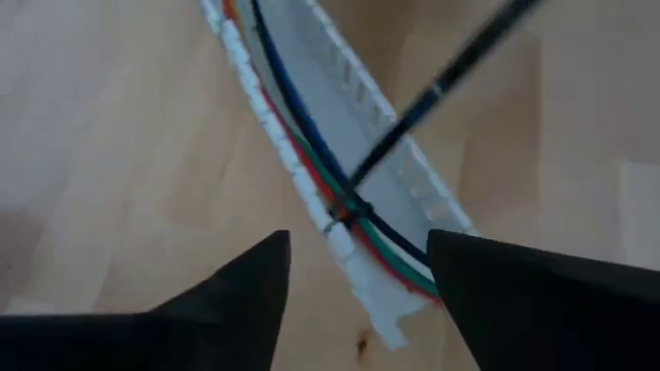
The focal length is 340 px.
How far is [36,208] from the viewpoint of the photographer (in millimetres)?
181

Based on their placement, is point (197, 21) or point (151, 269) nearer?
point (151, 269)

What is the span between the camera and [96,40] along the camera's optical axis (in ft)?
0.699

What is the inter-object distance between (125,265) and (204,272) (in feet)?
0.140

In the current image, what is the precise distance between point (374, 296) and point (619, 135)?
0.560 ft

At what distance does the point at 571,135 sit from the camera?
0.629 feet

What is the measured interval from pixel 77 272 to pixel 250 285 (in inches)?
6.25

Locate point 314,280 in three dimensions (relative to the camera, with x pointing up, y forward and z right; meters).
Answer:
(-0.047, 0.169, -0.009)

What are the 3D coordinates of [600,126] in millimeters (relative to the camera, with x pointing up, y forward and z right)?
(37, 194, 158)

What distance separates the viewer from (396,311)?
164 millimetres

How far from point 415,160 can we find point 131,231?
15.6cm

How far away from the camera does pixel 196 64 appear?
207 millimetres

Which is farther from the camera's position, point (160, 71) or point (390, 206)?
point (160, 71)

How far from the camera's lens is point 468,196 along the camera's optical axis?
0.180m

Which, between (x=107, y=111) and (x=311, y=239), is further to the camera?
(x=107, y=111)

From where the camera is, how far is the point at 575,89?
0.660 feet

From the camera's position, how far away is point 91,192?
18.4cm
